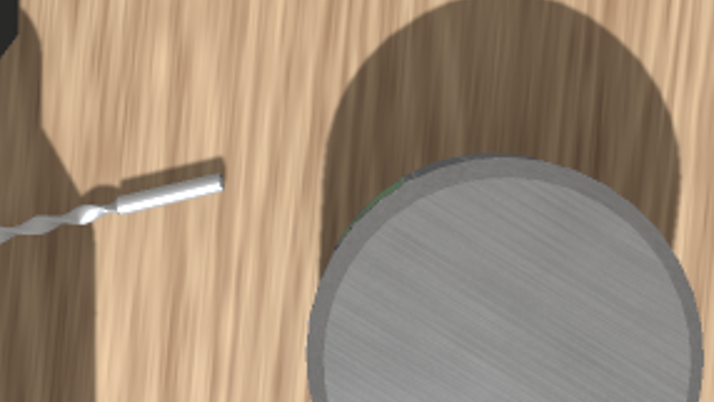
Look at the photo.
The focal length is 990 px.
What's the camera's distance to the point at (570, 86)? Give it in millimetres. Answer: 240
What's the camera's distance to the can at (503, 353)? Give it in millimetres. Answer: 210
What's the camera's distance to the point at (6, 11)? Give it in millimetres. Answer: 233
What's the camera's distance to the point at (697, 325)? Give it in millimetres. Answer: 211
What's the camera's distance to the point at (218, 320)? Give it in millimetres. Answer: 247
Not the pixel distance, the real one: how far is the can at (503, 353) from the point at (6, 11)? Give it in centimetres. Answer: 13.9
